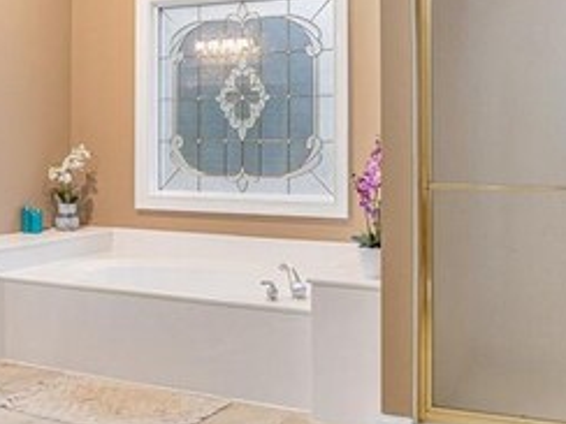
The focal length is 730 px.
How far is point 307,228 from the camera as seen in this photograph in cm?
422

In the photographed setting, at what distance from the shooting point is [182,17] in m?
4.53

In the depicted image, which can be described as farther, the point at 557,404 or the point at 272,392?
the point at 272,392

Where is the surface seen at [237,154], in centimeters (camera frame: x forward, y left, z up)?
(444, 27, 36)

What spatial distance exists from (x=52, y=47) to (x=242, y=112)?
1339mm

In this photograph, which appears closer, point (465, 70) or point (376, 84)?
point (465, 70)

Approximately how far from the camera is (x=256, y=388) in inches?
131

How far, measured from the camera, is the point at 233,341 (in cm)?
334

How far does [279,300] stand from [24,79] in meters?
2.14

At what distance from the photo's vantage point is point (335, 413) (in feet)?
9.98

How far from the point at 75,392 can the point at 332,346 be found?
1.27 m

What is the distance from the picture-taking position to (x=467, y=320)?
2.77 m

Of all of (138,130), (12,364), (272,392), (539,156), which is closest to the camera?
(539,156)

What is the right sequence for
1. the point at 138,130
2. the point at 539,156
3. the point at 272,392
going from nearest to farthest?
the point at 539,156
the point at 272,392
the point at 138,130

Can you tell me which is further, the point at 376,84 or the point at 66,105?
the point at 66,105

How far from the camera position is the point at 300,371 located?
3.22m

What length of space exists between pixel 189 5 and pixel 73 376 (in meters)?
2.27

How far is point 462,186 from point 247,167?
1.92 metres

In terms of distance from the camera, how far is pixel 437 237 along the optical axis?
276cm

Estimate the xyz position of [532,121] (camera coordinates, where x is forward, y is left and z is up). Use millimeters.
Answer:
(2606, -892, 328)

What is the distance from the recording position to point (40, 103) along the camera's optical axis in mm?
4573

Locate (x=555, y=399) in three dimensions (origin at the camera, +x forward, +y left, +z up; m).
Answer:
(2.66, -0.96, -0.65)

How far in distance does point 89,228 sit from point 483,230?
2.84 m
